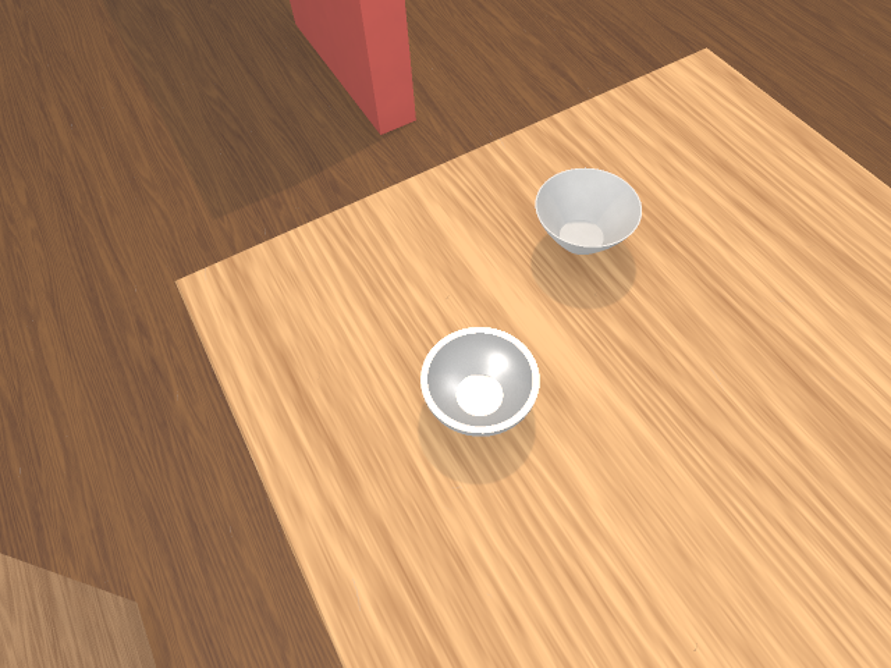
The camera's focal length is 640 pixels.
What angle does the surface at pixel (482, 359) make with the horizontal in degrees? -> 39
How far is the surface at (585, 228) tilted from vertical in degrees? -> 89
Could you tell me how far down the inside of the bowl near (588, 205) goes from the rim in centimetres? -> 3.9
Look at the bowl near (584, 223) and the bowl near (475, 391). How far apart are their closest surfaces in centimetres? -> 9.3
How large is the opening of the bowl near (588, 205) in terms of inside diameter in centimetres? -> 8.5
